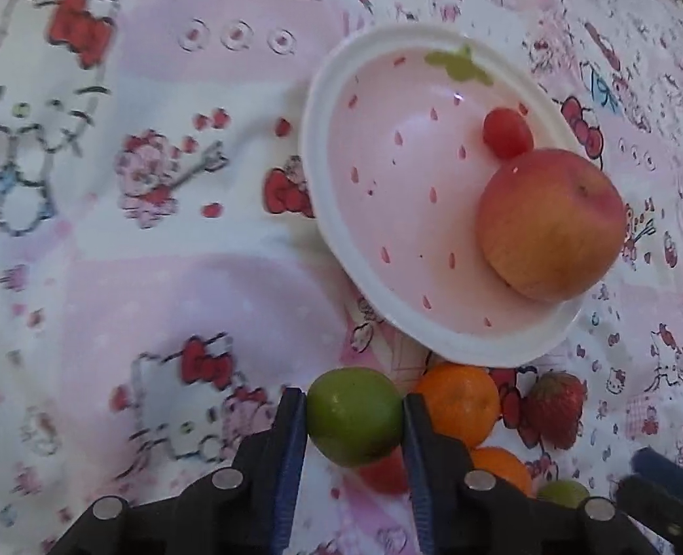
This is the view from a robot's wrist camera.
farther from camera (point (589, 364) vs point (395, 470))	point (589, 364)
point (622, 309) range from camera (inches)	9.3
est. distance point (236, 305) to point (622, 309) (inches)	10.0
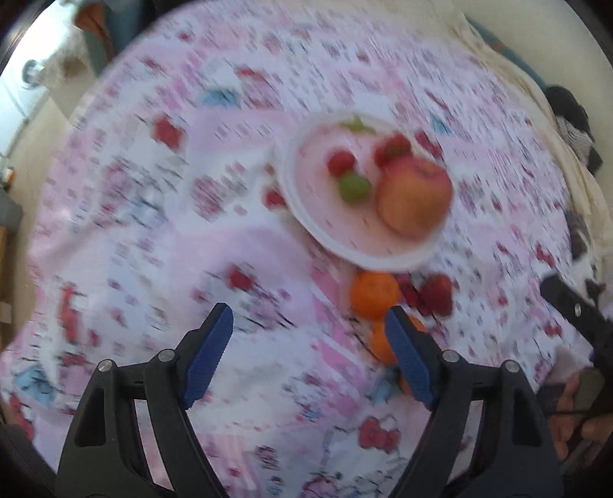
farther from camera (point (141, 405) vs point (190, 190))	point (190, 190)
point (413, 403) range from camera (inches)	6.5
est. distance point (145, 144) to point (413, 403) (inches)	14.4
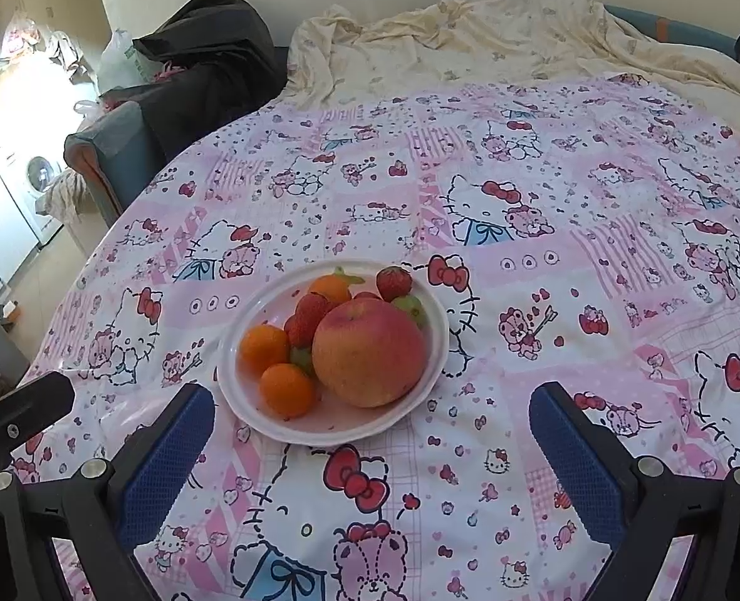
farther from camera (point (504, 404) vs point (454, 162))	point (454, 162)
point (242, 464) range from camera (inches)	10.6
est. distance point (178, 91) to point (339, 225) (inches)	24.8
